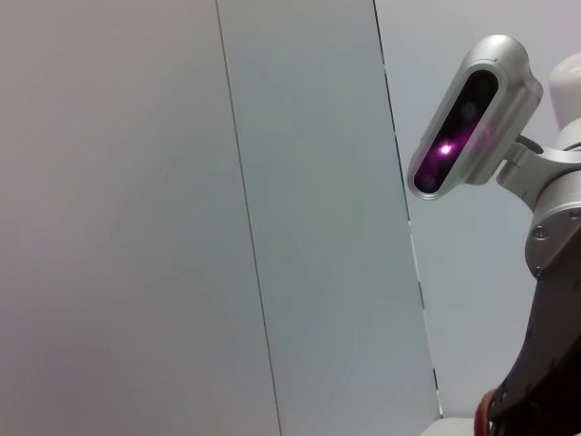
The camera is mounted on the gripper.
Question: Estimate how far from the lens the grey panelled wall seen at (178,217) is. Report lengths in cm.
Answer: Around 59 cm.

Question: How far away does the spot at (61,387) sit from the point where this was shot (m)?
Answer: I'd estimate 0.47 m.

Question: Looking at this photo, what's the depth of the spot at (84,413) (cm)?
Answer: The camera is 48 cm from the spot at (84,413).

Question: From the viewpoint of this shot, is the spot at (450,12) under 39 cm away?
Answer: no

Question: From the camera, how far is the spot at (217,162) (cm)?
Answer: Roughly 65 cm.

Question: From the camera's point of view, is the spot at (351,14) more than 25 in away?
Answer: yes

